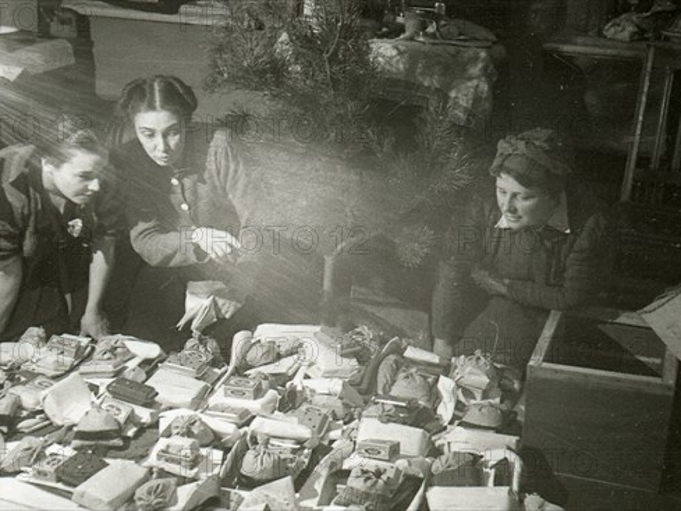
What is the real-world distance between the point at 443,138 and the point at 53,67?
1453 millimetres

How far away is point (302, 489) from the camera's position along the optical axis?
2869 mm

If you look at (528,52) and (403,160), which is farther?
(528,52)

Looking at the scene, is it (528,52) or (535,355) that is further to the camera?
(528,52)

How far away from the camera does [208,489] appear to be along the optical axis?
2.76 metres

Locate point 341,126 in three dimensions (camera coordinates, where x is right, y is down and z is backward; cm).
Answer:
(0, -42, -318)

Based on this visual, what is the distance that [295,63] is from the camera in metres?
3.13

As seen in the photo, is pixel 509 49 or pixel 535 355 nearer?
pixel 535 355

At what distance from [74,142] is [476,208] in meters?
1.40

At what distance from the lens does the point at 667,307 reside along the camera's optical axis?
10.4 feet

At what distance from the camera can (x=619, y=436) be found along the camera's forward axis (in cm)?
308

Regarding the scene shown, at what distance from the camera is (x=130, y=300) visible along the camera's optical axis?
357 centimetres

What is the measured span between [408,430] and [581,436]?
0.56 metres

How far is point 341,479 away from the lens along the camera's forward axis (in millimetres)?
2890

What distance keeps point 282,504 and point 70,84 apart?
1.77 meters

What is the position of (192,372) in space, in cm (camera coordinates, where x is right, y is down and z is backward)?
(-51, 40, -332)

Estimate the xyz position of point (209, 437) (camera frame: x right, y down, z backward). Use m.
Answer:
(-0.41, 0.57, -3.01)

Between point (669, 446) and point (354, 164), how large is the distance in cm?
142

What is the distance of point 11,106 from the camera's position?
338 centimetres

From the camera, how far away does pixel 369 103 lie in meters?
3.25

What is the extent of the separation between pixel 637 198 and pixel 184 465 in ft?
6.51
